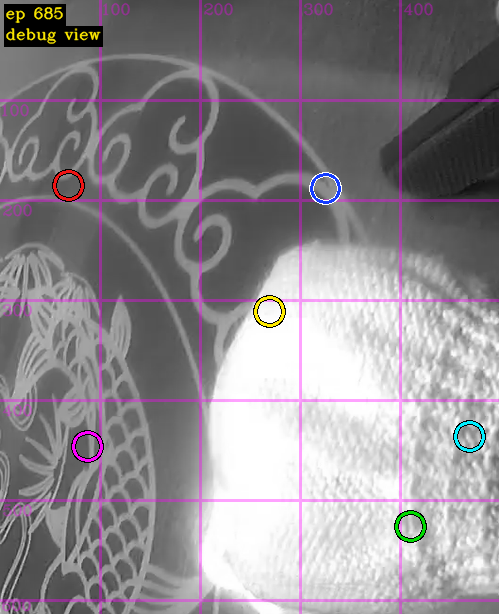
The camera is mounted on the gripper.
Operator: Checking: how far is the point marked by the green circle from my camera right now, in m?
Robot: 0.080
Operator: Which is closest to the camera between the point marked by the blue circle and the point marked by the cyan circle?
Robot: point marked by the cyan circle
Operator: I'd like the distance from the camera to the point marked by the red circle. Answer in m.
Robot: 0.200
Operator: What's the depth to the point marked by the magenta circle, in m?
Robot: 0.171
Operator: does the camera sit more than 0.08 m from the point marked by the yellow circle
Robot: Yes.
